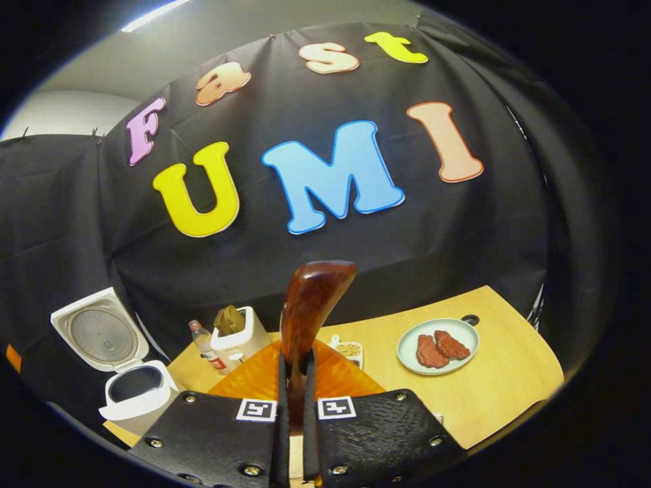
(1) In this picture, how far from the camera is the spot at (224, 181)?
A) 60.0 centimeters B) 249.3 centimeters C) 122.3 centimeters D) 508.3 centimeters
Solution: A
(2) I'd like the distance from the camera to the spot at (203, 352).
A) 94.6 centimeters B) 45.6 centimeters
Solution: B
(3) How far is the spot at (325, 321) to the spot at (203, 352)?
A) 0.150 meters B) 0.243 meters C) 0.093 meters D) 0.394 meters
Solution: D
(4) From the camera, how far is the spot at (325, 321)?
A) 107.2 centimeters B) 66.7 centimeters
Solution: B
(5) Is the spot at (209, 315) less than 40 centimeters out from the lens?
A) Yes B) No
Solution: B
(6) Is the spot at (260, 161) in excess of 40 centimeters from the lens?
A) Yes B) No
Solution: A
